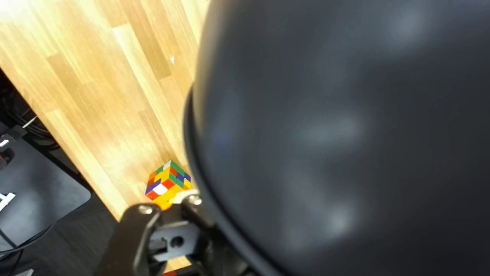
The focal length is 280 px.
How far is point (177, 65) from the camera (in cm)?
43.1
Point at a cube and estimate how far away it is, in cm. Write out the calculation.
Position in the image: (168, 183)
Opposite edges: (150, 198), (183, 170)
Size in pixels = sqrt((183 - 150)**2 + (198 - 170)**2) = 43 px
True size ~ 7.5 cm
Depth = focal length * true size / size in pixels = 280 * 7.5 / 43 = 48.8 cm
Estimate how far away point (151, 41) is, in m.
0.408
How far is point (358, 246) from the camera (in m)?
0.068
